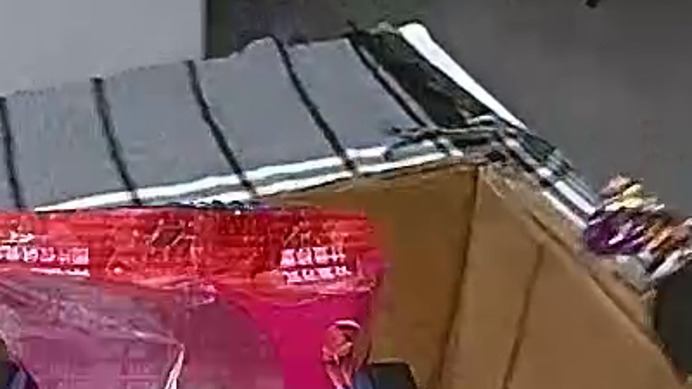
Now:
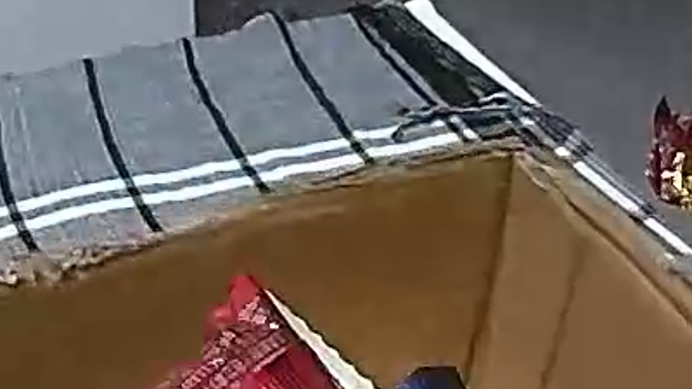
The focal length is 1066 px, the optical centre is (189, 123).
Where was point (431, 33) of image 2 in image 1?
[423, 58]
